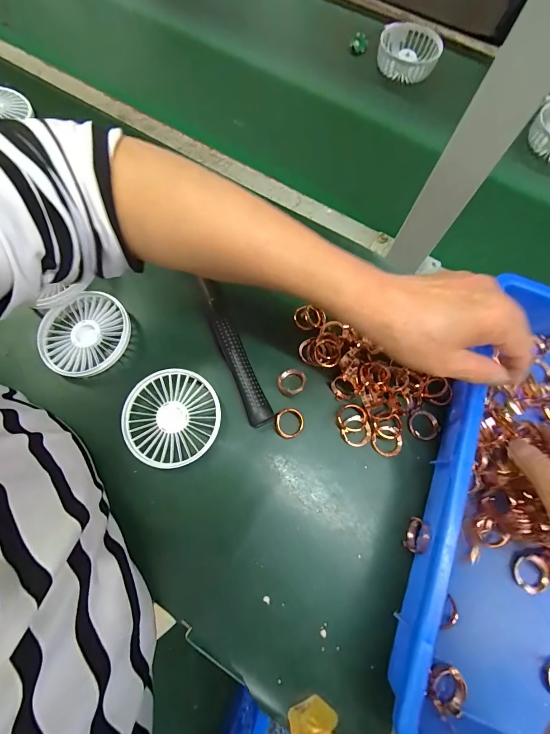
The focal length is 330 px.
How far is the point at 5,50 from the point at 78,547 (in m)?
0.65

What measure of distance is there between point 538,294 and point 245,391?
28.9 cm

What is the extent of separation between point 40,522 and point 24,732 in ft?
0.30

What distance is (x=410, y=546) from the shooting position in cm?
28.5

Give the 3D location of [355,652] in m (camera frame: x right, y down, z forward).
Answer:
(0.064, 0.226, 0.265)

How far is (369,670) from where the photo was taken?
0.858 feet

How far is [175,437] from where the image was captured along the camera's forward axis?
308 millimetres

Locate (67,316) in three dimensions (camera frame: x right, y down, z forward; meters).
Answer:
(-0.217, -0.053, 0.348)

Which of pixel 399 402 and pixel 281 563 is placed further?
pixel 399 402

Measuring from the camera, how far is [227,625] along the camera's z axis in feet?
0.89

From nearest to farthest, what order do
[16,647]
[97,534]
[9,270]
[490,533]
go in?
[16,647]
[9,270]
[97,534]
[490,533]

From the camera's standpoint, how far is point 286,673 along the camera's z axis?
0.26 metres

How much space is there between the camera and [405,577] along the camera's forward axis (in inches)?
11.02

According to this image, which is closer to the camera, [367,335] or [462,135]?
[367,335]

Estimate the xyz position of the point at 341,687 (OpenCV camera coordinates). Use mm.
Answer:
(51, 247, 258)

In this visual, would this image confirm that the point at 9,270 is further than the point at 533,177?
No

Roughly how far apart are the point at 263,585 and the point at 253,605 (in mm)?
16

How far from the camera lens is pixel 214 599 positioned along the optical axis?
27.8 centimetres

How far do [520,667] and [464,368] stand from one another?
257mm

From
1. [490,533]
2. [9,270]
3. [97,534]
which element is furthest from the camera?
[490,533]

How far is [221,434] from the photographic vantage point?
1.048 ft

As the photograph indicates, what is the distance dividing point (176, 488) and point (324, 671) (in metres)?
0.18

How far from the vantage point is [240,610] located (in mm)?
276
